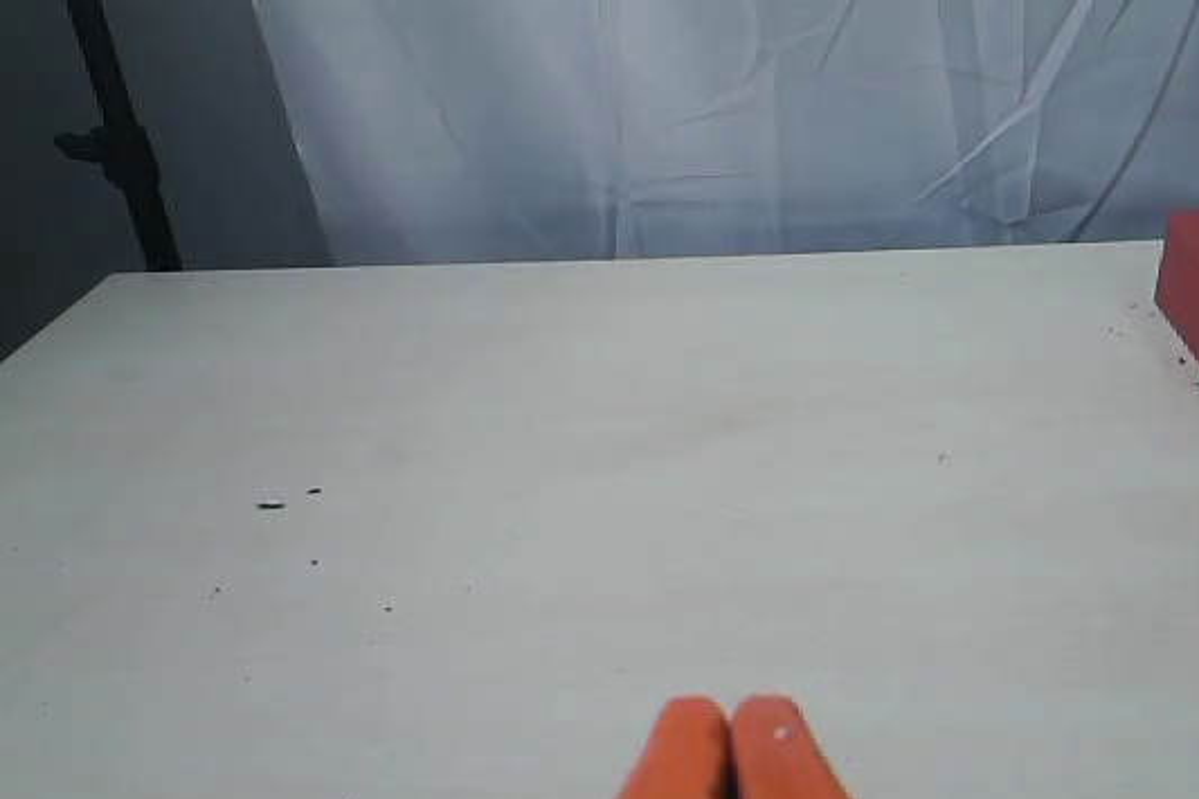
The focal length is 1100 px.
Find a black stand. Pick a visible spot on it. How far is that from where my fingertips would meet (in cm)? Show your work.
Where the fingertips would meet: at (731, 784), depth ≈ 12.0 cm
Black stand: at (124, 136), depth ≈ 67.5 cm
Forward = object depth - fingertip depth = 67.5 - 12.0 = 55.5 cm
Right of the fingertips ≈ -35.9 cm
Down from the fingertips ≈ -24.5 cm
Total distance = √(forward² + right² + down²) = √(55.5² + (-35.9)² + (-24.5)²) = 70.5 cm
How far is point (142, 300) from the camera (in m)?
0.66
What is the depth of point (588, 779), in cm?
33.4
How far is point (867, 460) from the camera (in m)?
0.47
